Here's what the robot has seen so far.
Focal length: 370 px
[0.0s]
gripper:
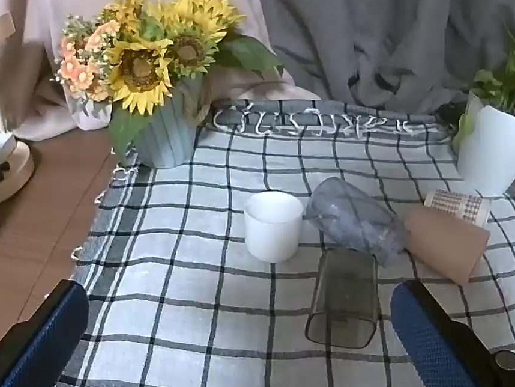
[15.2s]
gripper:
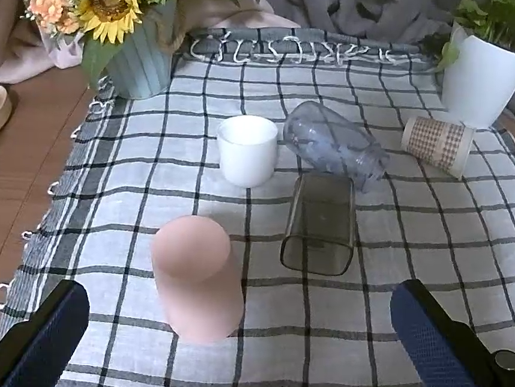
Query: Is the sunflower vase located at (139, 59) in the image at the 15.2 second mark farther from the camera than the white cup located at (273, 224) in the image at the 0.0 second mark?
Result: Yes.
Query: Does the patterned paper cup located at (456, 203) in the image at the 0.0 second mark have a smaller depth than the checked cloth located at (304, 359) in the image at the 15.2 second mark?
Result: No.
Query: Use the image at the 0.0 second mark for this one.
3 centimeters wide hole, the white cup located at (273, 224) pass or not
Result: No.
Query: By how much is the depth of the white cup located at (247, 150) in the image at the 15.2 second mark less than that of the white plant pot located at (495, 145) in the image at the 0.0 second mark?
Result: 8.4 centimeters.
